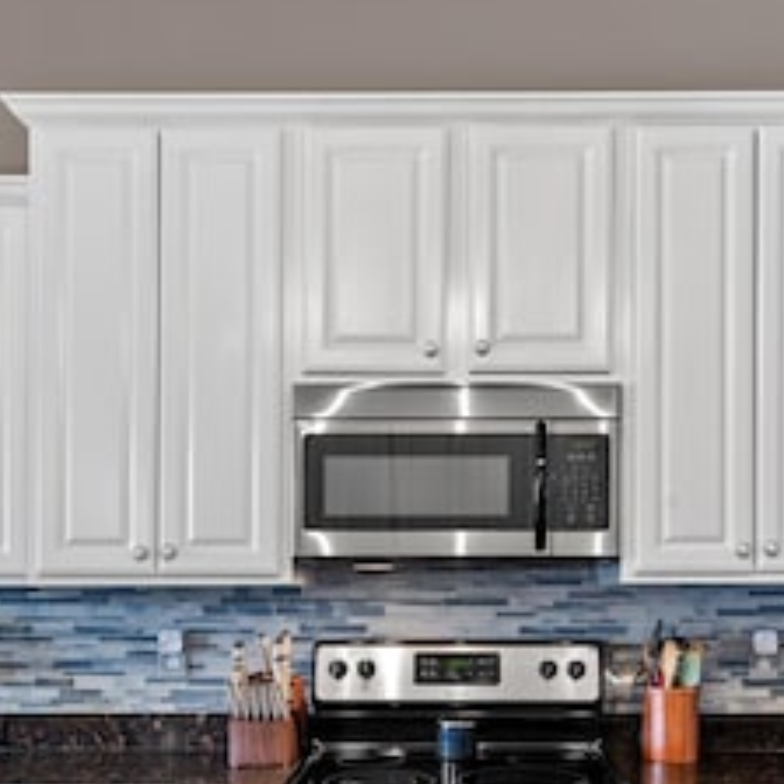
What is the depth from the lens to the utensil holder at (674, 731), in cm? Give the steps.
Edges: (670, 686), (670, 766)
Physical span parallel to the image plane ≈ 20.0 cm
Span in the image = 766 − 686 = 80 px
Focal length ≈ 1390 px
Depth = focal length × physical span ÷ span in the image = 1390 × 20.0 ÷ 80 = 347.5 cm
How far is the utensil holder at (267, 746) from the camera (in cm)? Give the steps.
Edges: (226, 743), (299, 743)
Physical span parallel to the image plane ≈ 18.1 cm
Span in the image = 299 − 226 = 73 px
Depth = focal length × physical span ÷ span in the image = 1390 × 18.1 ÷ 73 = 344.6 cm
